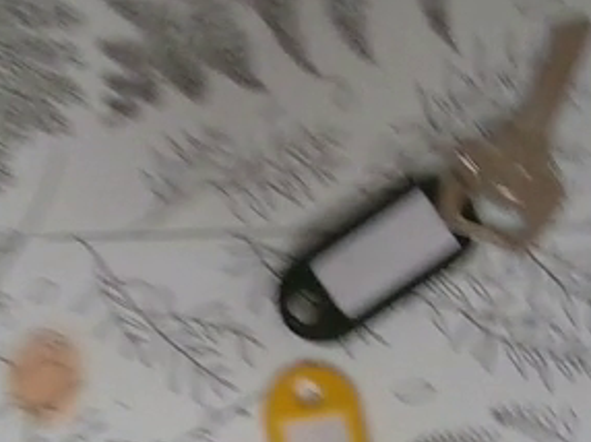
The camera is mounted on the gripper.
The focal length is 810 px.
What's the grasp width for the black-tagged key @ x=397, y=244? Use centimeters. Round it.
2 centimeters
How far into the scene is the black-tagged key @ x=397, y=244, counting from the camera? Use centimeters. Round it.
18 centimeters
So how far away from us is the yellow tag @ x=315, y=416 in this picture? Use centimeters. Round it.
18 centimeters
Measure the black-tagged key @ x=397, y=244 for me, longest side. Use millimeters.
42 millimeters
